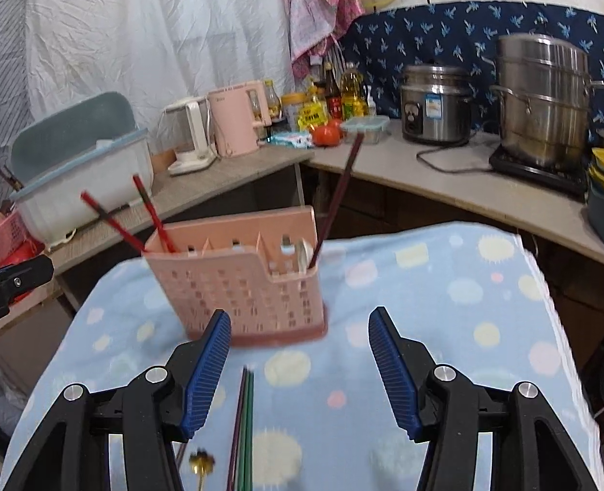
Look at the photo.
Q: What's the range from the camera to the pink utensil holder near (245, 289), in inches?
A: 11.8 inches.
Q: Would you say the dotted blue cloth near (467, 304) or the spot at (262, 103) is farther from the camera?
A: The spot at (262, 103).
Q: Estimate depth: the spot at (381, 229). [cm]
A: 92.8 centimeters.
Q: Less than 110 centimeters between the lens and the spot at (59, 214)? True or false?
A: True.
